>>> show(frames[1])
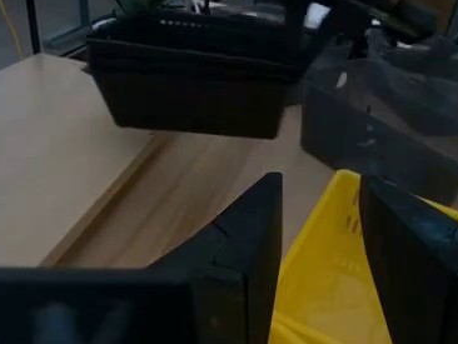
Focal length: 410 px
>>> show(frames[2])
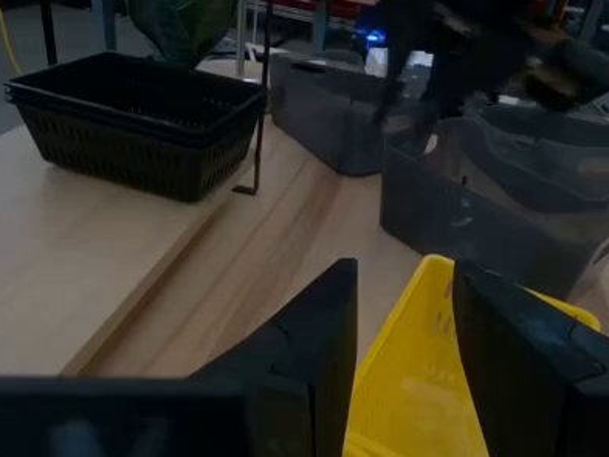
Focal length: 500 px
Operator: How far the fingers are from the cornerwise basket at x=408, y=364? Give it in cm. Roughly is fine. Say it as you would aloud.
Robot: twenty-three centimetres
